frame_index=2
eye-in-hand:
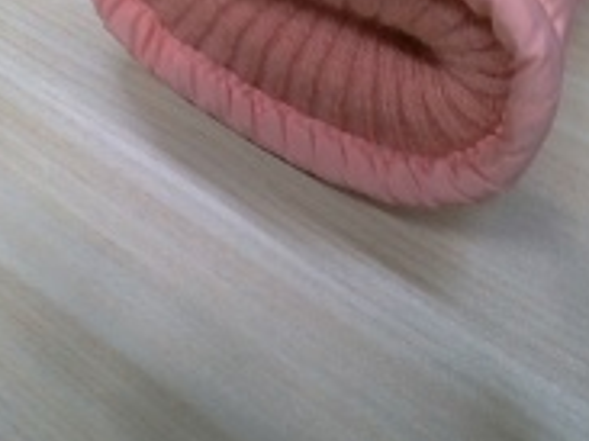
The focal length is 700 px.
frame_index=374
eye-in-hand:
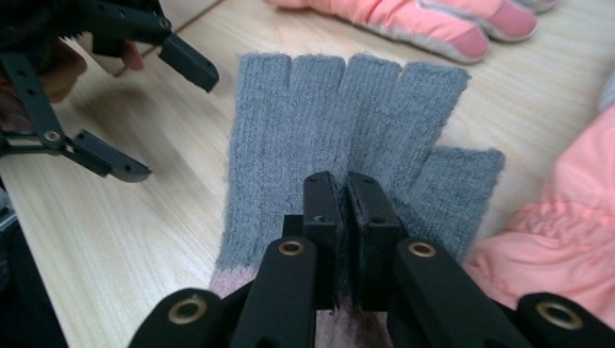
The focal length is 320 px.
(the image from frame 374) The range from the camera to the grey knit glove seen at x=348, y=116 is 4.8 inches.
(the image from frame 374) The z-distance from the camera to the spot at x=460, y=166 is 4.1 inches.
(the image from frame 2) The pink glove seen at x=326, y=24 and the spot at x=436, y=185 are 1.3 inches apart.
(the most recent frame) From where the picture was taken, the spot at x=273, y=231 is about 4.0 inches away.
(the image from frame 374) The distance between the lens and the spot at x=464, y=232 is 3.7 inches.
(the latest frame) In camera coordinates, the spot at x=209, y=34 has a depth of 11.2 inches.
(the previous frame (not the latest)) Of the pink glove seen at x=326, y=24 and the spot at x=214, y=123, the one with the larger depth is the spot at x=214, y=123.
